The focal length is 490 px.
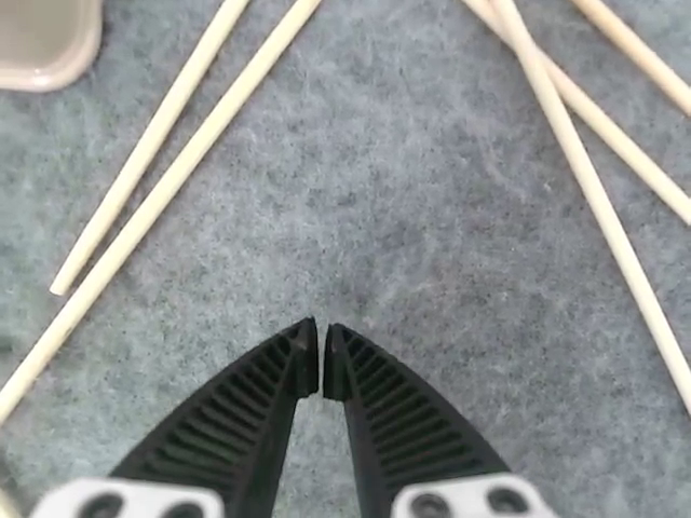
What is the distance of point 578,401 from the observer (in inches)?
6.17

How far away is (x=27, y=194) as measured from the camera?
149 mm

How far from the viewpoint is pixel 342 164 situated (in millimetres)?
154

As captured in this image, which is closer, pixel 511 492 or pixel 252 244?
pixel 511 492

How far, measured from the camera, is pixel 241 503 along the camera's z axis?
74mm

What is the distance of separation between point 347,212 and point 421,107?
0.041 m

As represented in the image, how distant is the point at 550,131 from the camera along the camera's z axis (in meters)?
0.156

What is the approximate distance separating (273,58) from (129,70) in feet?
0.145

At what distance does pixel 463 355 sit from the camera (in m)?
0.155

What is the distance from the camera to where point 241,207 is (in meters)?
0.153

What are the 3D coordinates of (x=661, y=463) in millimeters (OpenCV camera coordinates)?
(103, 68, 157)

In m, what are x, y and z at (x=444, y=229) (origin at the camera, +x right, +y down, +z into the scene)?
(0.033, -0.008, 0.155)

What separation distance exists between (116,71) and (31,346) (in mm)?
87

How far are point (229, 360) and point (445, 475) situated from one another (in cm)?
8.7

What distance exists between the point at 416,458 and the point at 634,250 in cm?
11.6

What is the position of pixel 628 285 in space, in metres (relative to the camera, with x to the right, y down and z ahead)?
(0.092, 0.010, 0.158)

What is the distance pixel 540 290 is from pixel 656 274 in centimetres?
3.9

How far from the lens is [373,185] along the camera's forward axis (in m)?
0.155

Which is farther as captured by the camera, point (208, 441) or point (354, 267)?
point (354, 267)

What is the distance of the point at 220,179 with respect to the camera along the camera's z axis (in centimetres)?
15.3

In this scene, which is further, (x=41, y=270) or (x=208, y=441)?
(x=41, y=270)
